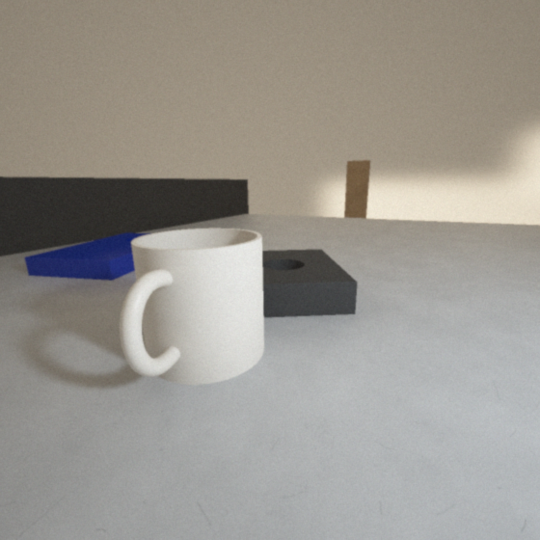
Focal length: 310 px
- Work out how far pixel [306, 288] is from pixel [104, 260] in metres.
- 0.280 m.
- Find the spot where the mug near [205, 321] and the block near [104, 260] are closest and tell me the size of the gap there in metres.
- 0.199 m.
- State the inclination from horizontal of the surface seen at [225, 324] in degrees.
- 90 degrees.
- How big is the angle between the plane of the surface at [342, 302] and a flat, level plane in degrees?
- 90 degrees.
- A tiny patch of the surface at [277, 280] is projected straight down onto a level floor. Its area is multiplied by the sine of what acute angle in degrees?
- 89 degrees.
